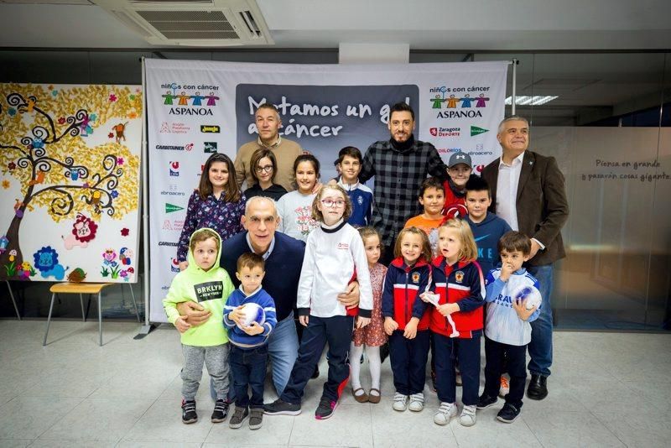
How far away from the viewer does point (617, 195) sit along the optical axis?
13.4ft

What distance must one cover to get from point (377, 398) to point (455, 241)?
120cm

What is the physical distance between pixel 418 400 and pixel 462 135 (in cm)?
245

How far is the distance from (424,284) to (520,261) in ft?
1.93

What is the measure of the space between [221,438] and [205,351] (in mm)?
501

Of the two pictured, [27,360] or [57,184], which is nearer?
[27,360]

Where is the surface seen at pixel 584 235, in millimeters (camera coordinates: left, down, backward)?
(-2611, 119, -4129)

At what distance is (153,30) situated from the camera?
3174mm

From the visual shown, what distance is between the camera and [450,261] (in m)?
2.41

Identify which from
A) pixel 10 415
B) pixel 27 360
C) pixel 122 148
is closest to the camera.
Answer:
pixel 10 415

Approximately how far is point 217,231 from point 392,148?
147 cm

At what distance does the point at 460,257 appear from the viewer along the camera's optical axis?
2.38 metres

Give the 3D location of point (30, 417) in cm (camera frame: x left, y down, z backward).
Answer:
(191, 121, -247)

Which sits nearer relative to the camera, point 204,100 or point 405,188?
point 405,188

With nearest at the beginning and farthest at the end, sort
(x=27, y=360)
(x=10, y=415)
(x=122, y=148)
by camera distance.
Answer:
(x=10, y=415), (x=27, y=360), (x=122, y=148)

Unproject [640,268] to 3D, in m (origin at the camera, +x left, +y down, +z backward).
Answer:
(-3.22, 0.47, -4.16)

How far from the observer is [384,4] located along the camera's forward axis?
3.36 m

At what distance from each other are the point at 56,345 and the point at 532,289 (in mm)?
3994

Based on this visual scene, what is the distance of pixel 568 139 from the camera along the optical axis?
404 cm

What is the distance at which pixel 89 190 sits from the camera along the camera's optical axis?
3.93 m

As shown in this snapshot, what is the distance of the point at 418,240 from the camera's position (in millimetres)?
2441

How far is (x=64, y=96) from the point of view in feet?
12.9

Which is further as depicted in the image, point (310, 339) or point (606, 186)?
point (606, 186)
